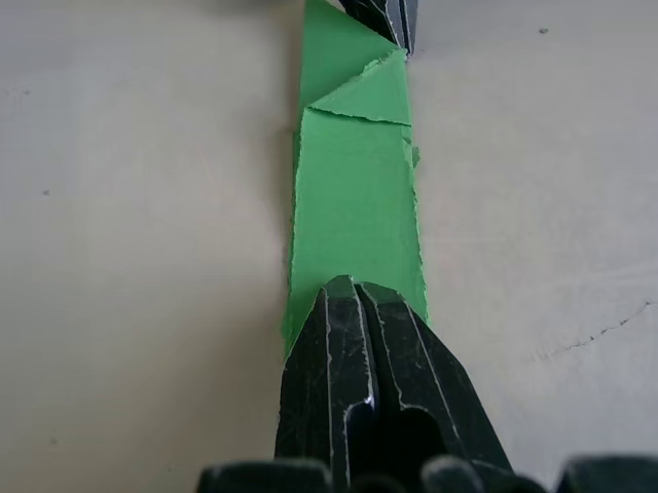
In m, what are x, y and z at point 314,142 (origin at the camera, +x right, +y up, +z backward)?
(-0.005, 0.031, -0.125)

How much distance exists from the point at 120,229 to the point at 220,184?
0.099 ft

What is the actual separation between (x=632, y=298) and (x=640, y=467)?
8.5 centimetres

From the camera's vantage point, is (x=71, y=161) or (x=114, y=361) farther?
(x=71, y=161)

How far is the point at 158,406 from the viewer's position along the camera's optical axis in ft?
0.293

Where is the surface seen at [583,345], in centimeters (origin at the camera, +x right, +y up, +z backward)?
(6.6, -2.6, -10.3)

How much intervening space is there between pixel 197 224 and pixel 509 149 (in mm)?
102

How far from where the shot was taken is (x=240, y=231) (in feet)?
0.369

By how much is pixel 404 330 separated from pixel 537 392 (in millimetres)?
50

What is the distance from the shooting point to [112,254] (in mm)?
107

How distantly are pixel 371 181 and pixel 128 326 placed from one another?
7.7 centimetres

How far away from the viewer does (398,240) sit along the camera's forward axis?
0.371ft

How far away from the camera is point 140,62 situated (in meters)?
0.143

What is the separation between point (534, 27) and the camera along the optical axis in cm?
16.0

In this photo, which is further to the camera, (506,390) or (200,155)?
(200,155)

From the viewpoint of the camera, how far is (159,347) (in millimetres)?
95

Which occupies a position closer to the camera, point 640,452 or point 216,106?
point 640,452

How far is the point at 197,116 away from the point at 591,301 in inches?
5.13

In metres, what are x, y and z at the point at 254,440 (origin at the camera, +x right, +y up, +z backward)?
(-0.016, -0.042, -0.086)

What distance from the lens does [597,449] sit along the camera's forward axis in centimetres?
9.1

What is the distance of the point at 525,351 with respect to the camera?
0.333ft
